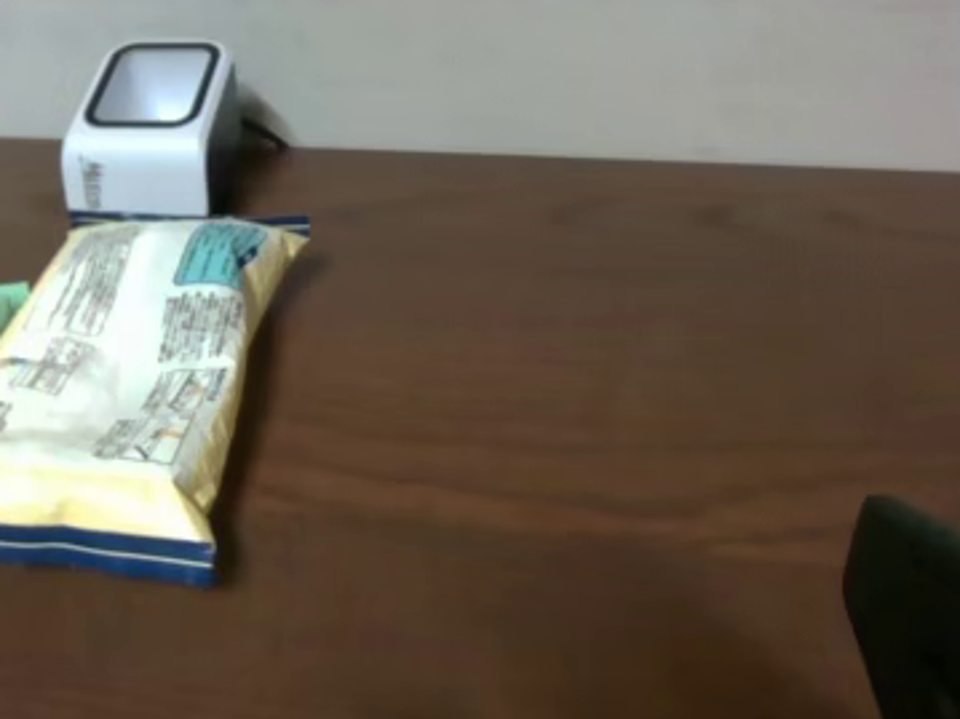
**lateral delta fingertips to the snack bag at (65, 466)
Report lengths in millimetres. Roughly is fine. Format: JSON Positive means right.**
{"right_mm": -111}

**what is distance of the snack bag at (65, 466) to the camera
Report lengths in millimetres. Roughly is fine. Format: JSON**
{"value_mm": 296}

